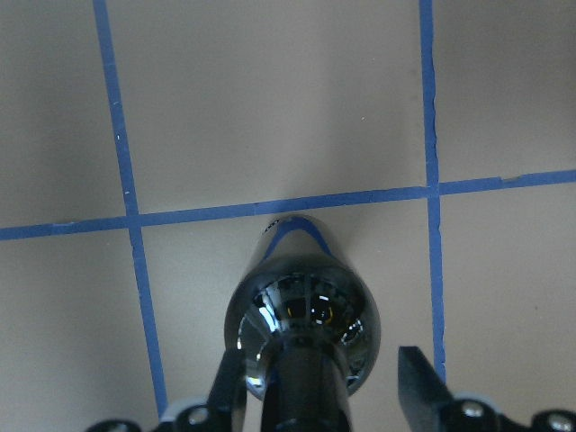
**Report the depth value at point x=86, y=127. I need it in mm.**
325 millimeters

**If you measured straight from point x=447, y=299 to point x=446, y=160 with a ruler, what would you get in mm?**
115 millimeters

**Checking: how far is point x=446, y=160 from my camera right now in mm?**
329 millimeters

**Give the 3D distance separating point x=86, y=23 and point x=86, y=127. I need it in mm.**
77 millimeters

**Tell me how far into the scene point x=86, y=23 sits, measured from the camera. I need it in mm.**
313 millimeters

